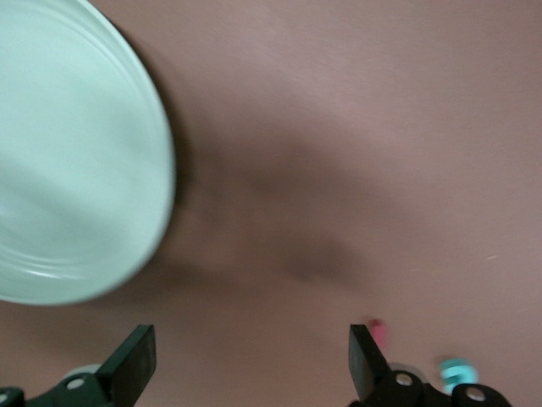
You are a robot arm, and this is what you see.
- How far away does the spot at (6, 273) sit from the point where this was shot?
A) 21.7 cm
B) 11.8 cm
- A
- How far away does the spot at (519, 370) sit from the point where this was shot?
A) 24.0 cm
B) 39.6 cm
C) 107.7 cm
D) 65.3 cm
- A
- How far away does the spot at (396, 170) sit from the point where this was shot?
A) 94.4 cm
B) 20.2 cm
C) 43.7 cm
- B
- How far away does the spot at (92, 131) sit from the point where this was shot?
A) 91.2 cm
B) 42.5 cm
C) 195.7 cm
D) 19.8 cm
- D
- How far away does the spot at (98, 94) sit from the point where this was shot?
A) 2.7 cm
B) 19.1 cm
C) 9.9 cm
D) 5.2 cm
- B
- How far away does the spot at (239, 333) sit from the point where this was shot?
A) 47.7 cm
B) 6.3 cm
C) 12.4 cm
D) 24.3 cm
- D
